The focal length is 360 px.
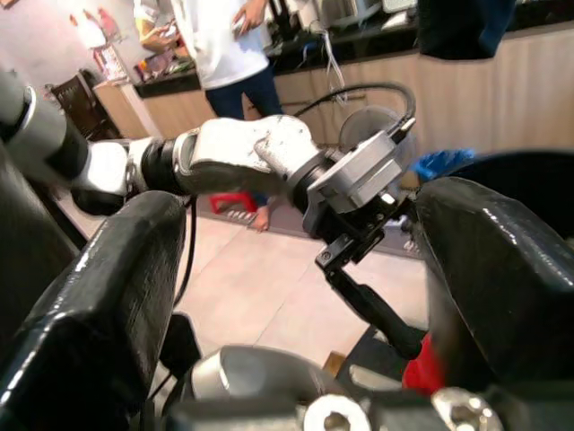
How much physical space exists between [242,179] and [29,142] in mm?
175

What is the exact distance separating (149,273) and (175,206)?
0.025m

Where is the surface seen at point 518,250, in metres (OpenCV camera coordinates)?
(0.042, 0.007, 0.064)

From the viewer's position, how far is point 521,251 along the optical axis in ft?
0.209

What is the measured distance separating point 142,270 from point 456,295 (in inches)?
2.84

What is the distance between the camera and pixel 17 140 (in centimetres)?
28.6

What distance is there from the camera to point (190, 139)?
0.346 m

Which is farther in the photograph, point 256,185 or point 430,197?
point 256,185

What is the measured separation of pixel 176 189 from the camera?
35.6 centimetres

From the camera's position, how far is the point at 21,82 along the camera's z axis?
297 millimetres

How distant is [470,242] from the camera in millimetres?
77

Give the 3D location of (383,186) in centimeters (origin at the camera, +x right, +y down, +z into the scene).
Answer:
(6.3, -1.5, 23.1)

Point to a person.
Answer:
(228,54)

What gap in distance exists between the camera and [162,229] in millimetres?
77

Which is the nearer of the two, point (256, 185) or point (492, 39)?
point (256, 185)

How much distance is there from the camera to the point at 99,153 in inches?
14.01

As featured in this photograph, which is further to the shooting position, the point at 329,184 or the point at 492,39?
the point at 492,39

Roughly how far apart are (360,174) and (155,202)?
0.158 m
